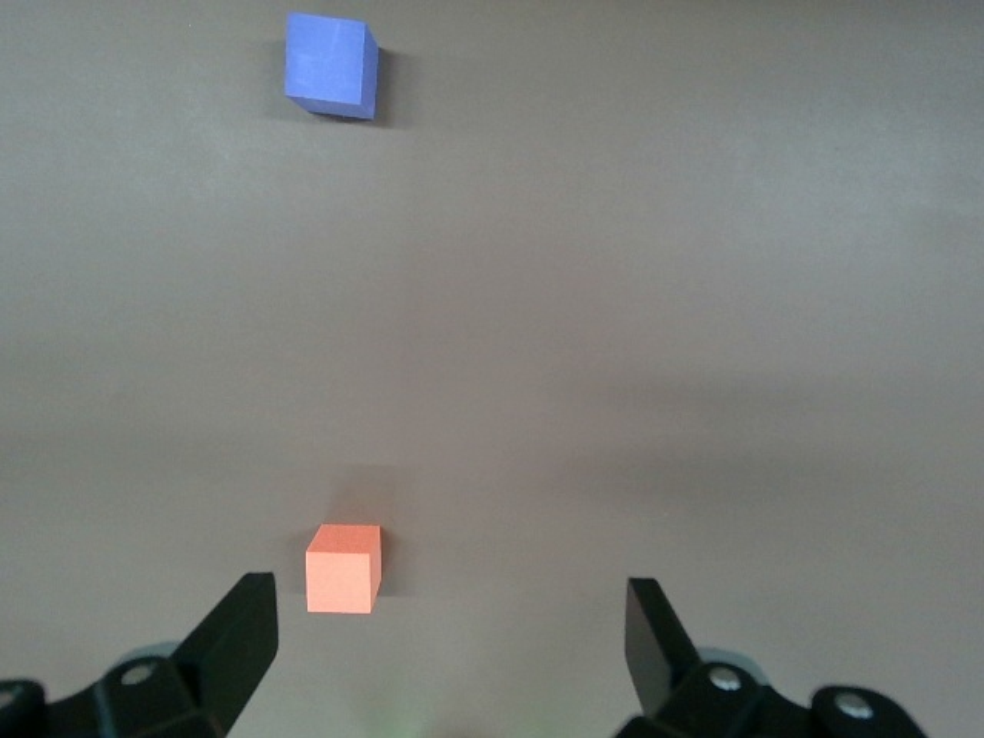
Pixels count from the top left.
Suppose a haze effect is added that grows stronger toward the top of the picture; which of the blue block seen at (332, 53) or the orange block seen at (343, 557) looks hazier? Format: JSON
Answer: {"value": "the blue block"}
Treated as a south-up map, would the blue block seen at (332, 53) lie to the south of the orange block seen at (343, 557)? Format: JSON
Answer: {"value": "yes"}
